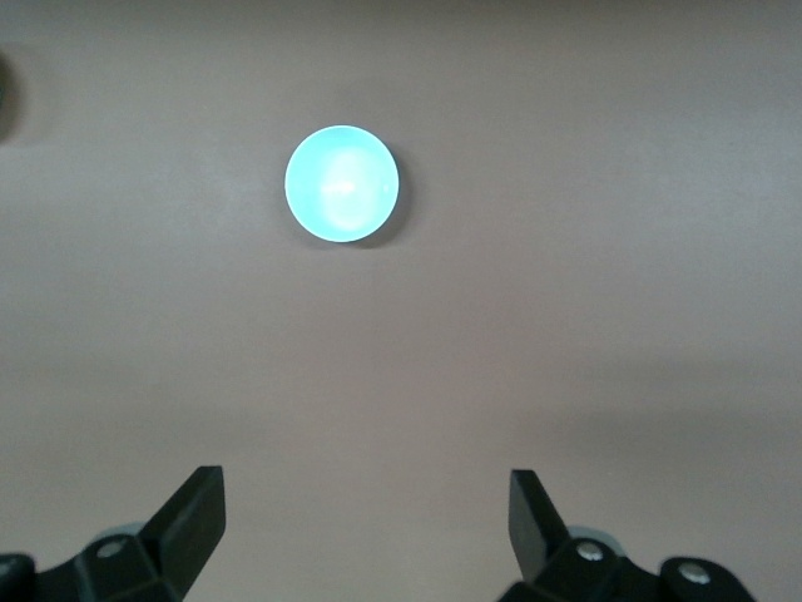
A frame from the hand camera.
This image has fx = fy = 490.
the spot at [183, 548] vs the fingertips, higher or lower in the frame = lower
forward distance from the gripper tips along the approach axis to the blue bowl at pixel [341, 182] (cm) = 40.3
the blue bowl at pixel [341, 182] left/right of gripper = left
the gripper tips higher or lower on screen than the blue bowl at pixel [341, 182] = lower
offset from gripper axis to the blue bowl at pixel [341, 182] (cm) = left: 5.6 and up: 15.0
